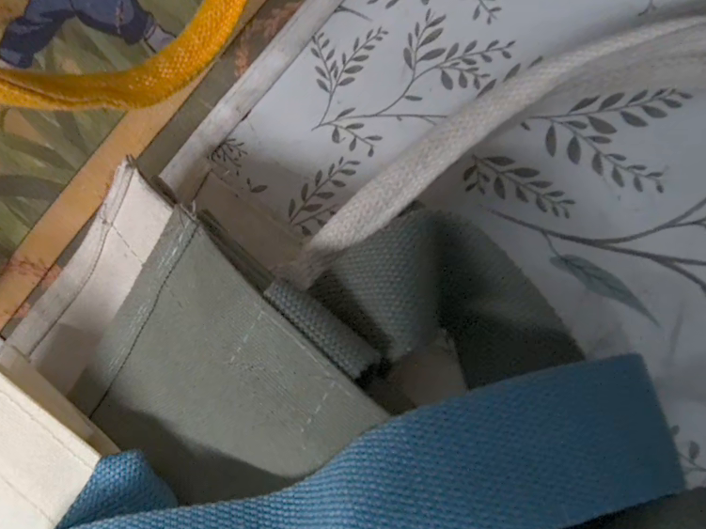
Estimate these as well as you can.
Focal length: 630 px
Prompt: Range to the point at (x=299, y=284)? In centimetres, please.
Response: Roughly 22.7 cm from the viewpoint.

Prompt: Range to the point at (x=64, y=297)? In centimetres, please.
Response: Roughly 26.3 cm from the viewpoint.

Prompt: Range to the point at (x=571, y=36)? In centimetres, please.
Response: Roughly 28.6 cm from the viewpoint.

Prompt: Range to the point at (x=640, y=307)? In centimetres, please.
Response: Roughly 24.8 cm from the viewpoint.

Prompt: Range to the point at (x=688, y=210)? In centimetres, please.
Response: Roughly 25.6 cm from the viewpoint.

